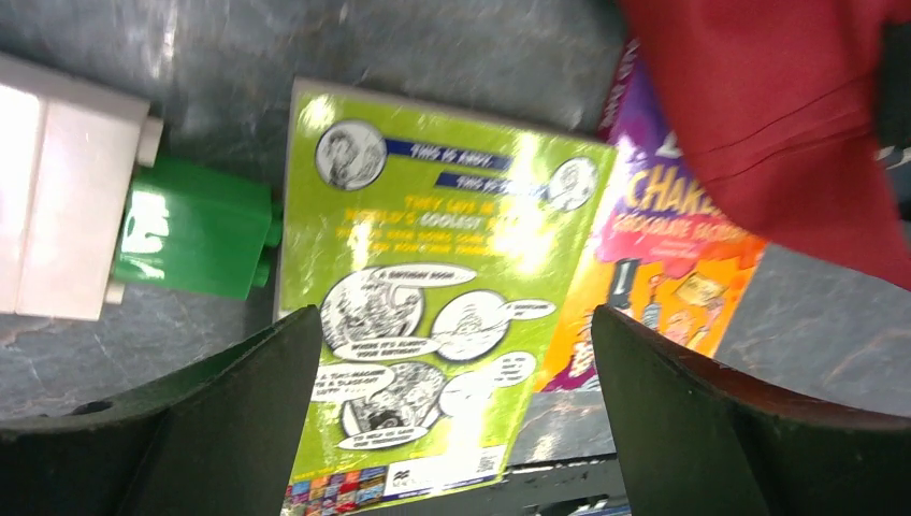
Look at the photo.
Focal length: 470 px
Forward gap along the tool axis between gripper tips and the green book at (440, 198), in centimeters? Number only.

4.5

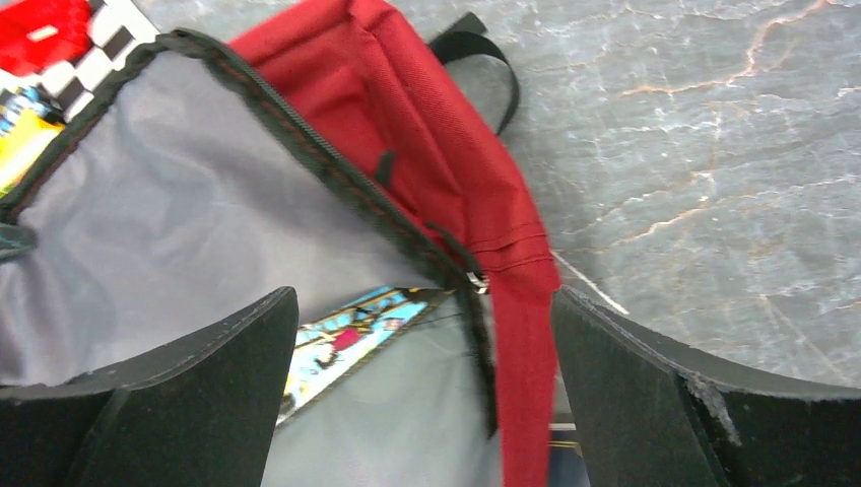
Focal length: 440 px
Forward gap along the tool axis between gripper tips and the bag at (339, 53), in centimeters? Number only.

17.9

